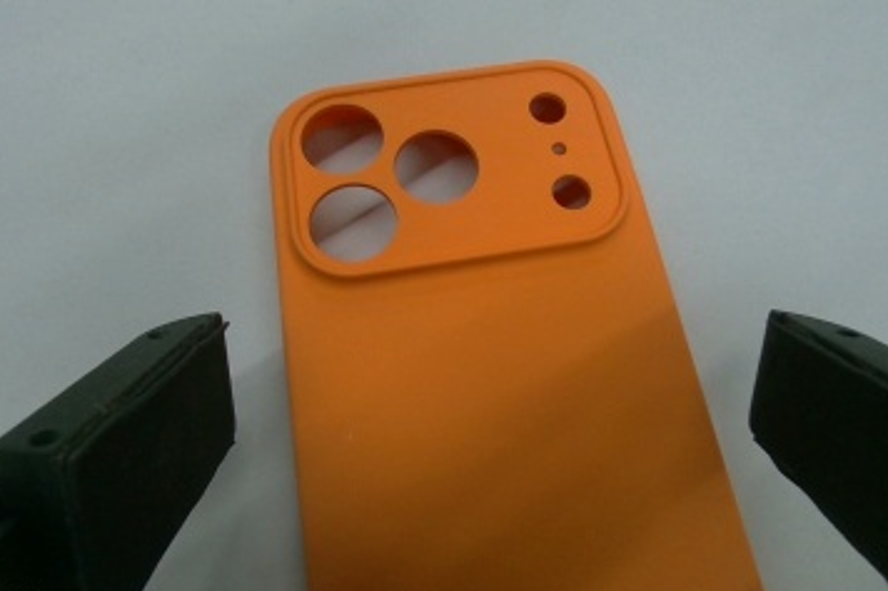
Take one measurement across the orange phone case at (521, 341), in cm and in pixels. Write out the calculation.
Actual size ≈ 7.5 cm
Opposite edges: (288, 364), (683, 326)
Size in the image = √((683 - 288)² + (364 - 326)²) = 397 px
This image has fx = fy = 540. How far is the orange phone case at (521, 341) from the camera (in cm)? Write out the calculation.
Distance = focal length × actual size / size in the image = 540 × 7.5 / 397 = 10.2 cm
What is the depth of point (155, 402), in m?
0.069
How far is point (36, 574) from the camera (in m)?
0.056
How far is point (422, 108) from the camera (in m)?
0.116
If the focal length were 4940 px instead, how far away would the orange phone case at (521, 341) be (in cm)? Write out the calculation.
Distance = focal length × actual size / size in the image = 4940 × 7.5 / 397 = 93.3 cm
